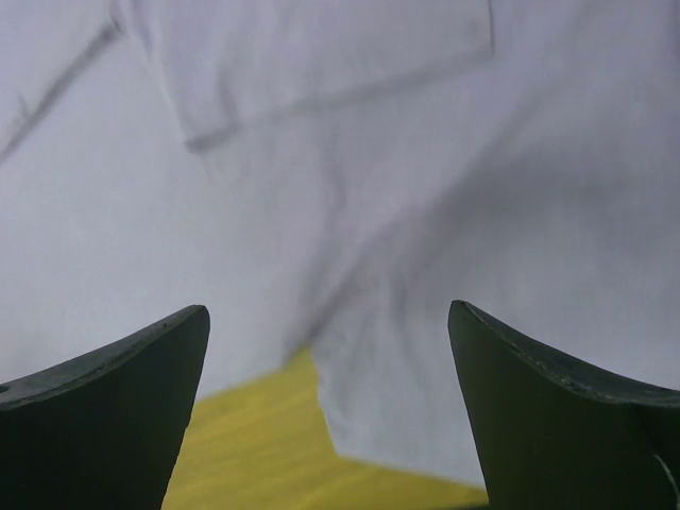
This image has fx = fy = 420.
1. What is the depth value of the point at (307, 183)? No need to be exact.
23 centimeters
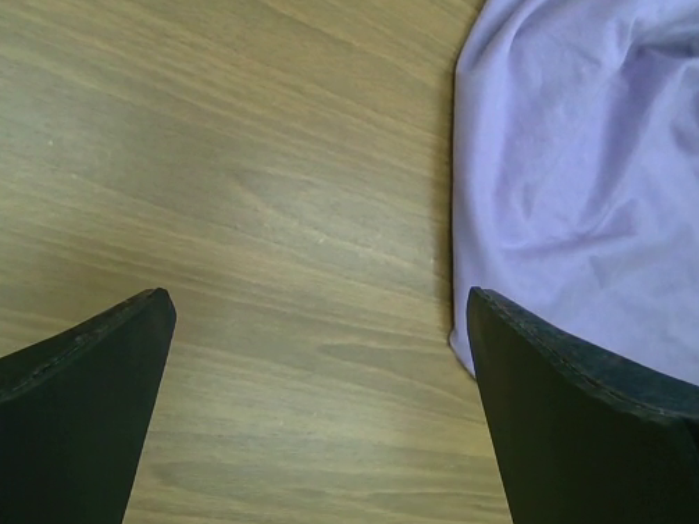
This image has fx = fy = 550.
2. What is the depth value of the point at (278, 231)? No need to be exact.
25 centimeters
